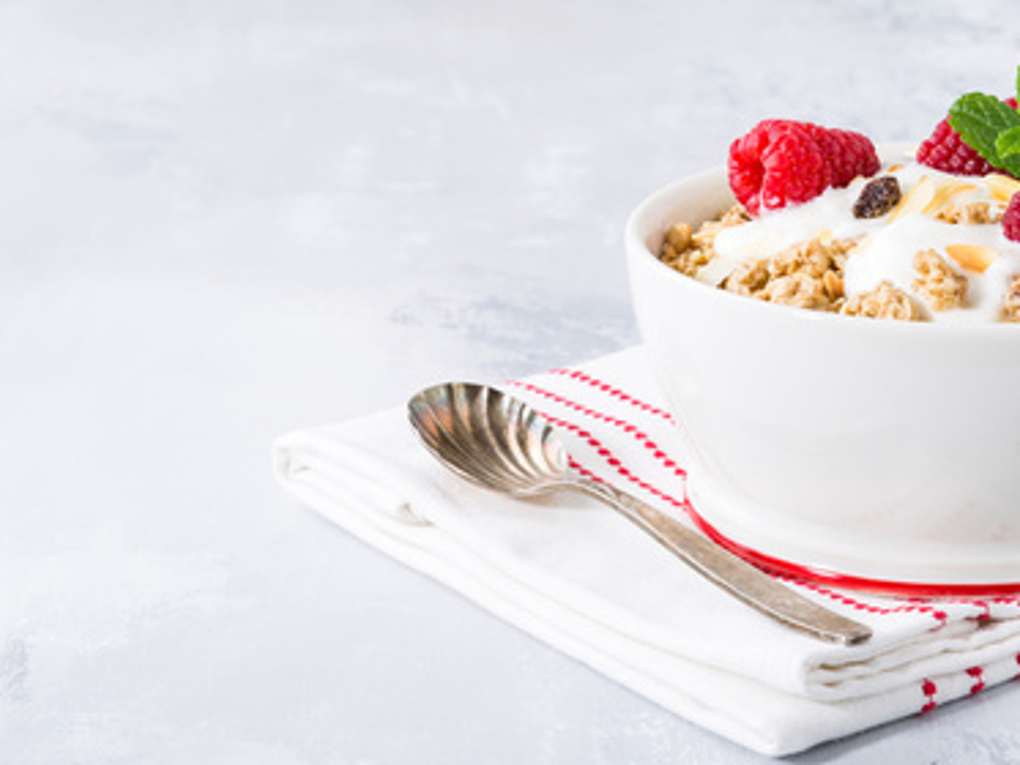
> Depth of the white ceramic bowl at (914, 405) from the viewer? Measure in m. A rough figure will do. Number only.
0.63
> What's the camera depth reading for the white cloth napkin at (676, 605)? Measure in m. A rough figure will do. Number only.
0.64
> What is the distance between the camera and the silver spoon at (542, 465)? Measure in m. A rough figure will do. Number only.
0.70
